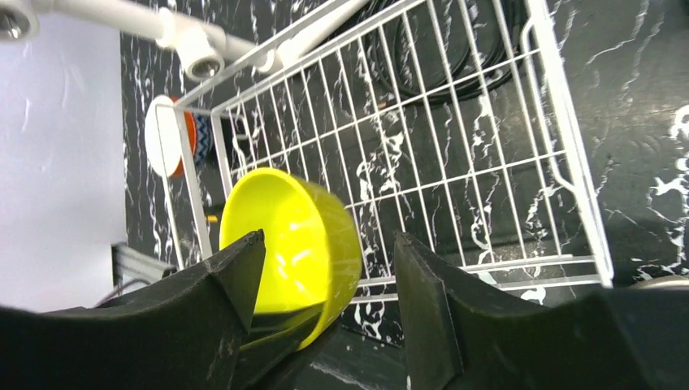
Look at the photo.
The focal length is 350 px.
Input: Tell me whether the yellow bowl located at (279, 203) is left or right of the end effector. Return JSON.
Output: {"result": "left"}
